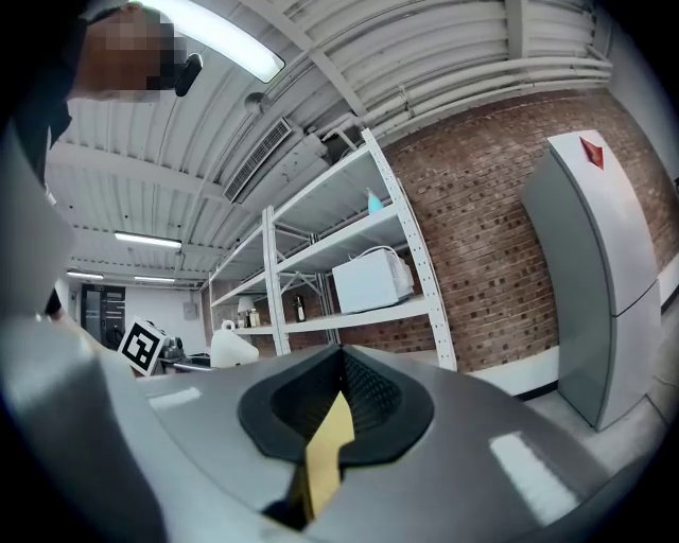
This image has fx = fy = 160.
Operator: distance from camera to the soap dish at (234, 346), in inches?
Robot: 8.0 inches
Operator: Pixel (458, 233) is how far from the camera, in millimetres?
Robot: 1024 millimetres
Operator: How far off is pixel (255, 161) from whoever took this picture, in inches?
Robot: 51.6 inches
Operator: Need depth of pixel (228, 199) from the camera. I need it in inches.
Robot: 65.0 inches
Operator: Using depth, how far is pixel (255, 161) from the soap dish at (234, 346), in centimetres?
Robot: 178.5 centimetres
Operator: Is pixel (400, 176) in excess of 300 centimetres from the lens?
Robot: nope
